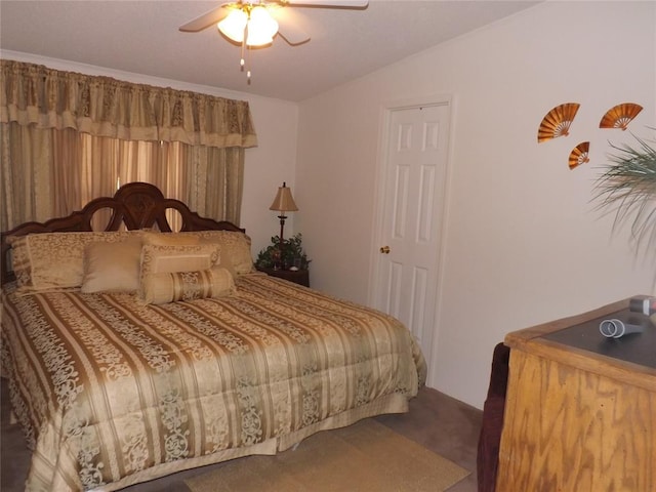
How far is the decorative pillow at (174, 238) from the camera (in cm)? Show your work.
Edges: (142, 238), (200, 239)
True size ≈ 40.4 cm
Size in the image = sqrt((200 - 142)^2 + (239 - 238)^2) = 58 px
Focal length ≈ 470 px
Distance from the camera = focal length * true size / size in the image = 470 * 40.4 / 58 = 327.4 cm
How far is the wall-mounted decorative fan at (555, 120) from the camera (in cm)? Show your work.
Edges: (537, 141), (579, 104)
True size ≈ 31.5 cm
Size in the image = sqrt((579 - 537)^2 + (141 - 104)^2) = 56 px
Distance from the camera = focal length * true size / size in the image = 470 * 31.5 / 56 = 264.4 cm
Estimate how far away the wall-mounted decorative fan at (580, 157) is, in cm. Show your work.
Edges: (588, 141), (570, 169)
True size ≈ 18.3 cm
Size in the image = sqrt((588 - 570)^2 + (169 - 141)^2) = 33 px
Distance from the camera = focal length * true size / size in the image = 470 * 18.3 / 33 = 260.6 cm
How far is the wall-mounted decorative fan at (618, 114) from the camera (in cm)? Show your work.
Edges: (598, 127), (642, 107)
True size ≈ 24.5 cm
Size in the image = sqrt((642 - 598)^2 + (127 - 107)^2) = 48 px
Distance from the camera = focal length * true size / size in the image = 470 * 24.5 / 48 = 239.9 cm
